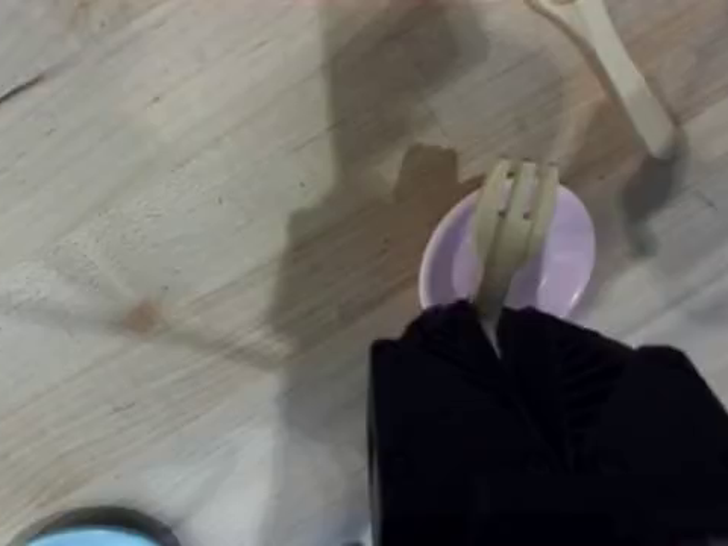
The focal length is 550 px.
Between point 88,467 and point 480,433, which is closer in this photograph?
point 480,433

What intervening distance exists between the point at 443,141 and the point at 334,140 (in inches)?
1.69

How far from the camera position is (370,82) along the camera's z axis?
198mm

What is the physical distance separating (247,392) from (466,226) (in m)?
0.115

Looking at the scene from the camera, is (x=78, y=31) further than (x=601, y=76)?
No

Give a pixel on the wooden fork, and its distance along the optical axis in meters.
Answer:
(513,213), 0.186 meters

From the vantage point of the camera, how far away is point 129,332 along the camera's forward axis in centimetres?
21.3

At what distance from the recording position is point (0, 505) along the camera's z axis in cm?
22.8

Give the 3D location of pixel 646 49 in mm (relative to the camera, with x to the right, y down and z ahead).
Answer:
(112, -88, 220)

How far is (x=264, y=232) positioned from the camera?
0.690 ft

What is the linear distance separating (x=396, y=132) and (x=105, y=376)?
0.148m

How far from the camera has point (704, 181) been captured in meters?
0.252

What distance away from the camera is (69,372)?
0.697ft

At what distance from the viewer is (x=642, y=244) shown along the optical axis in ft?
0.845

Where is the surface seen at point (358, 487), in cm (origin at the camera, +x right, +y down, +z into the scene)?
(-0.3, 10.7, 27.4)

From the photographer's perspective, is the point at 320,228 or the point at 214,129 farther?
the point at 320,228

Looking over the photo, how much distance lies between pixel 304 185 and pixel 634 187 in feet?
0.480

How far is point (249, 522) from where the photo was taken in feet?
0.871
